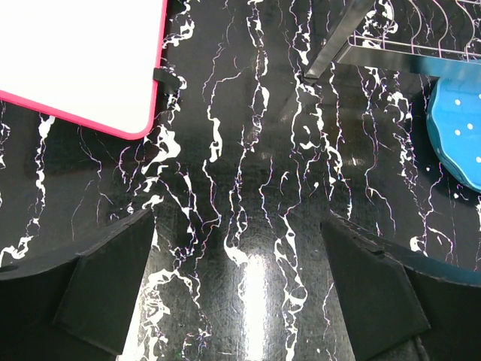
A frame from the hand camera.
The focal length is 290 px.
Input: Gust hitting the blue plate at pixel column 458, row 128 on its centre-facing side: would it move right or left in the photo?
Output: right
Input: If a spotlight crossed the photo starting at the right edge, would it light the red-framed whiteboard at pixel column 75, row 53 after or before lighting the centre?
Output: after
